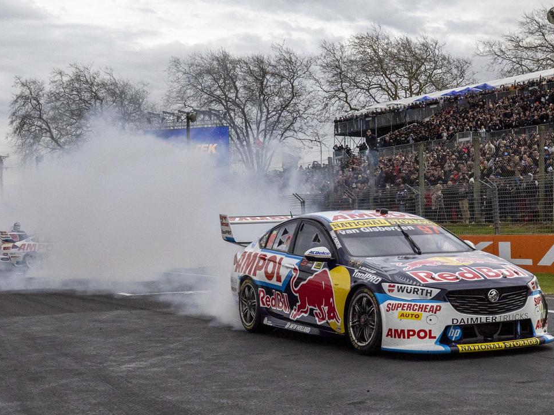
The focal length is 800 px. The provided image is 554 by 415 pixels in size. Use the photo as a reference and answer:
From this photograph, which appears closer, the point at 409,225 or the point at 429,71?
the point at 409,225

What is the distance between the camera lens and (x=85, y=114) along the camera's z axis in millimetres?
55984

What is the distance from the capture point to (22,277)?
20.1 m

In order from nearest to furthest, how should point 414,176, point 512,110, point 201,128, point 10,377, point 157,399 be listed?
point 157,399 → point 10,377 → point 414,176 → point 512,110 → point 201,128

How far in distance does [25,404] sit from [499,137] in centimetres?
1438

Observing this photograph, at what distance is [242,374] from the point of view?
661 centimetres

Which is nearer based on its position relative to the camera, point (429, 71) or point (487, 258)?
point (487, 258)

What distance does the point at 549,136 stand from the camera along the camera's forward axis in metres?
17.7

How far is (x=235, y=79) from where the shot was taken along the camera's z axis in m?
48.8

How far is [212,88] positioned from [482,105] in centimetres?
2181

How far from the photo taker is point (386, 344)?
6.94m

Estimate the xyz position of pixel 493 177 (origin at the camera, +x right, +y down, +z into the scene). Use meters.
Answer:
(4.52, -0.62, 16.94)

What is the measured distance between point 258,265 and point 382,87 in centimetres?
4834

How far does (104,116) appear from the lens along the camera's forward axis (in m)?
55.3

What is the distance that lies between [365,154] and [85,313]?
417 inches

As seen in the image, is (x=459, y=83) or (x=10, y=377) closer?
(x=10, y=377)

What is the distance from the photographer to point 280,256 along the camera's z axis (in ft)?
28.8

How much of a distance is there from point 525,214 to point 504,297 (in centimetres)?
992

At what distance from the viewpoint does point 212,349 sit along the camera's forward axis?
8.05 meters

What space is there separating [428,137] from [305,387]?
26746 mm

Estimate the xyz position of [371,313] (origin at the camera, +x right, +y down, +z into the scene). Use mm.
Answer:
(831, 934, 7106)

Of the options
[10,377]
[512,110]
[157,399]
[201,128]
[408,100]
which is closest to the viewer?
[157,399]

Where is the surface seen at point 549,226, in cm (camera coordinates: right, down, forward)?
(531, 38, 1578)
